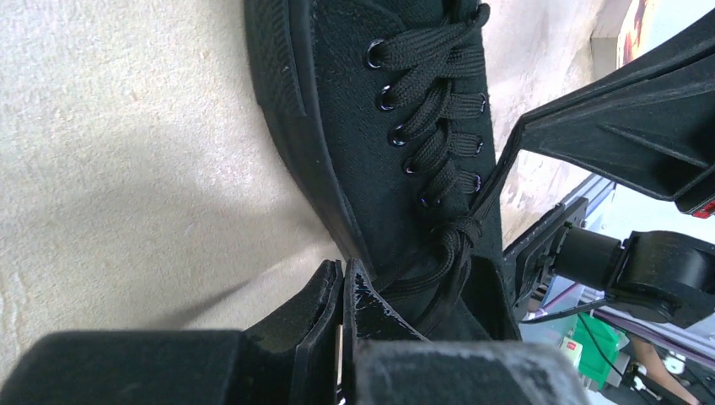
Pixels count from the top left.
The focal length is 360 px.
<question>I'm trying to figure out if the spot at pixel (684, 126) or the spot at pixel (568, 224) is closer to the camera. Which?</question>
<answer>the spot at pixel (684, 126)</answer>
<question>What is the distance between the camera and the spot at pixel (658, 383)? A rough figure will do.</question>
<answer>114 cm</answer>
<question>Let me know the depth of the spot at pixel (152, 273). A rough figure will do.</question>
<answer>12 cm</answer>
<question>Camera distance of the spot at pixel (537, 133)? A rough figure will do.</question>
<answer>18 cm</answer>
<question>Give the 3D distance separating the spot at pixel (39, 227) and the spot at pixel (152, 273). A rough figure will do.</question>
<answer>3 cm</answer>
